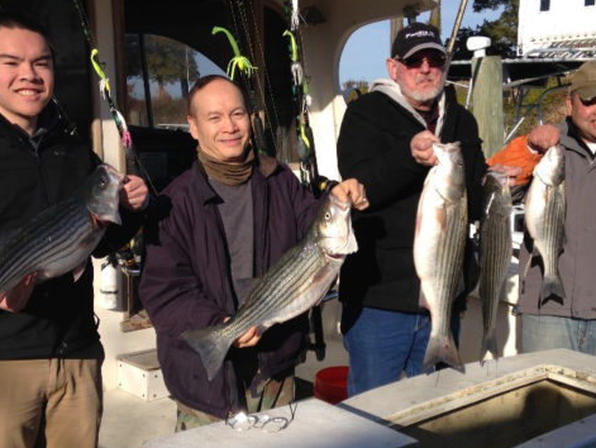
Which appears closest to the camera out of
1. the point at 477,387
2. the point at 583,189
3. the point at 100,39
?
the point at 477,387

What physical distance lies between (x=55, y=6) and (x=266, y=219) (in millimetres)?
3128

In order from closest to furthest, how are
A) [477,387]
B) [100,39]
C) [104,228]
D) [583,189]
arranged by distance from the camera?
[104,228], [477,387], [583,189], [100,39]

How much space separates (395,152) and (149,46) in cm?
345

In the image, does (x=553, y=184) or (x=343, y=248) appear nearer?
(x=343, y=248)

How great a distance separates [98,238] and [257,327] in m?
0.62

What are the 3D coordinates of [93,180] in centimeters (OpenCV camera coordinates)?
(-66, -14, 240)

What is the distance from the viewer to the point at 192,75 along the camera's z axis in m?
6.19

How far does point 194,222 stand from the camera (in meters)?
2.70

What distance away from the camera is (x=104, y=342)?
212 inches

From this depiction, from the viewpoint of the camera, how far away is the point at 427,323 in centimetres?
330

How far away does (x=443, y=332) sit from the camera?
2.93 m

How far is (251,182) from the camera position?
2840mm

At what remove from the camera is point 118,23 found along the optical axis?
17.5ft

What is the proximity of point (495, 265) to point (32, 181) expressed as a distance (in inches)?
73.9

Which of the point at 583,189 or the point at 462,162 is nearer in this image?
the point at 462,162

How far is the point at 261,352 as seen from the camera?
2770 millimetres

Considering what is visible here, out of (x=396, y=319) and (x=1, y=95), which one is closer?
(x=1, y=95)

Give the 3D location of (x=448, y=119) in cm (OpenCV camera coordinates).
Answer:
(68, -47, 330)

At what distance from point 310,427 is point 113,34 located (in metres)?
3.96

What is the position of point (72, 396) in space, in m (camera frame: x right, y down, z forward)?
(-0.83, 0.64, 2.71)

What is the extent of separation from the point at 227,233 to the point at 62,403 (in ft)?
2.85

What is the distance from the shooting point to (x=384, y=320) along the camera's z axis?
10.7 feet
